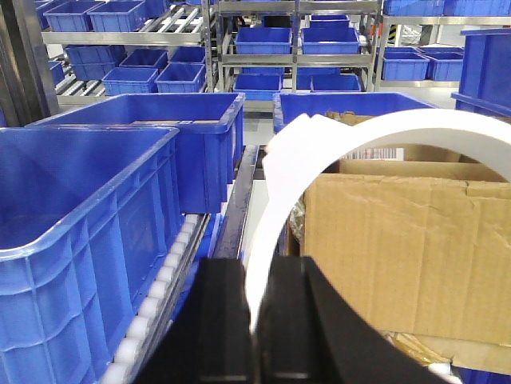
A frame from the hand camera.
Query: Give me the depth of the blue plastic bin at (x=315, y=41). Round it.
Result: about 294 centimeters
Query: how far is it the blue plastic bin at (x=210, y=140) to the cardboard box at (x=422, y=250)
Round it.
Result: about 40 centimeters
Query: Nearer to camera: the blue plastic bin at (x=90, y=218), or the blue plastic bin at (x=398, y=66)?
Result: the blue plastic bin at (x=90, y=218)
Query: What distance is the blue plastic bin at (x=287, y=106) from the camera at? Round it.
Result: about 103 centimeters
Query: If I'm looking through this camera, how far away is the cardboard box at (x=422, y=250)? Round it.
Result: about 35 centimeters
